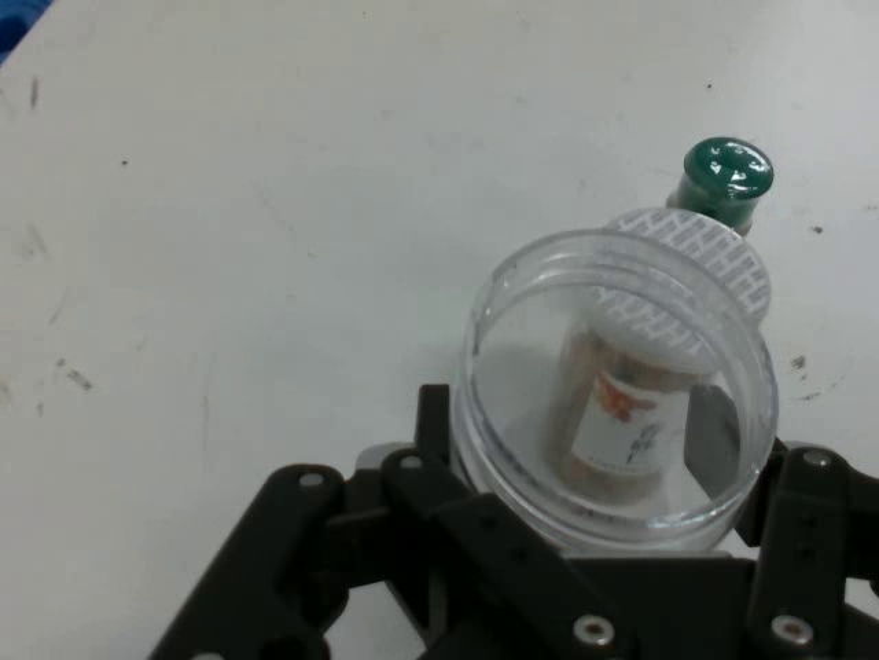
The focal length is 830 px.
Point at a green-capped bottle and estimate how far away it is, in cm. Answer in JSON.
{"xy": [727, 168], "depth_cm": 34.1}
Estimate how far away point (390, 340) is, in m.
0.41
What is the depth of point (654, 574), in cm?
11.5
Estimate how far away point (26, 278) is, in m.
0.42
